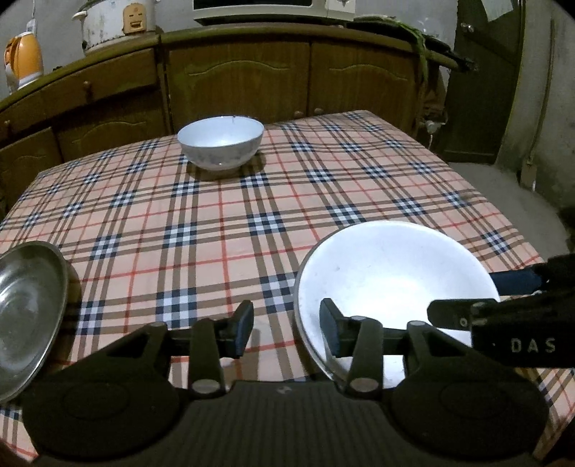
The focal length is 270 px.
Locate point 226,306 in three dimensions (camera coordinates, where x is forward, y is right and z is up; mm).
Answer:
(219, -51, -52)

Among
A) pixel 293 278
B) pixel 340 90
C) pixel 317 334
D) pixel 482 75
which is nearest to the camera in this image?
pixel 317 334

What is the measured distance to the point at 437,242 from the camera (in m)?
0.196

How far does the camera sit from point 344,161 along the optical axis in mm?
431

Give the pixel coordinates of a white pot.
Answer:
(115, 21)

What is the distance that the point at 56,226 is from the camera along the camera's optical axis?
0.288 m

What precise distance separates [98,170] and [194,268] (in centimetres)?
35.2

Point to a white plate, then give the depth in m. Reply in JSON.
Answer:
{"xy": [391, 272], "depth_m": 0.208}

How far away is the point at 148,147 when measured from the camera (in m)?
0.464

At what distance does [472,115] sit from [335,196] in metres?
1.678

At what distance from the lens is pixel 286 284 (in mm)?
239

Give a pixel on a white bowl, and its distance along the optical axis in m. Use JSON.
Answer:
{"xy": [221, 147], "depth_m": 0.312}

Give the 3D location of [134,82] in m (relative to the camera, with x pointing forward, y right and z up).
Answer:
(0.493, -0.375, 0.404)

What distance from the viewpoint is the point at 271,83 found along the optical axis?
23.50 inches

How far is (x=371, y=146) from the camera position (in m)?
0.483

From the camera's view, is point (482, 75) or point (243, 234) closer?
point (243, 234)

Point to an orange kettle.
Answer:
(23, 60)

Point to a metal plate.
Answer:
(28,308)

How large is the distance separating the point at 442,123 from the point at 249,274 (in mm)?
1057

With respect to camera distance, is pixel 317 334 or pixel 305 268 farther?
pixel 305 268

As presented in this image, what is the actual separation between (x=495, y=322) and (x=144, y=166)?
48.9 centimetres

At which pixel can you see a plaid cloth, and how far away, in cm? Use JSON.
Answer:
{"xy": [223, 223], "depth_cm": 30.0}

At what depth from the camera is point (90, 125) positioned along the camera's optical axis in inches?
21.35
